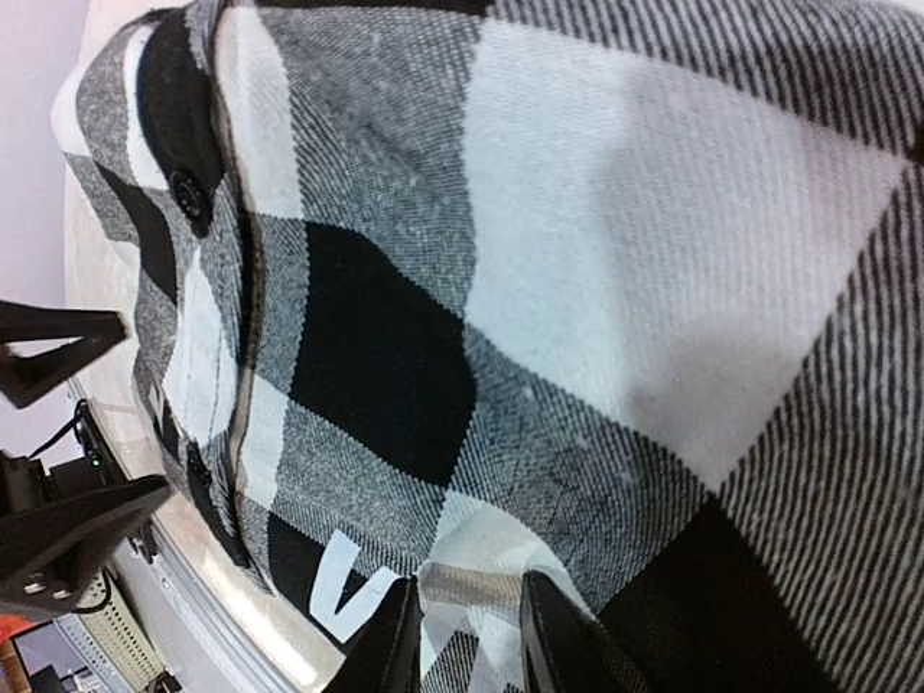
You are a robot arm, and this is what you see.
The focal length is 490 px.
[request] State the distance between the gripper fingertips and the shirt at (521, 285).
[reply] Distance is 2.7 inches.
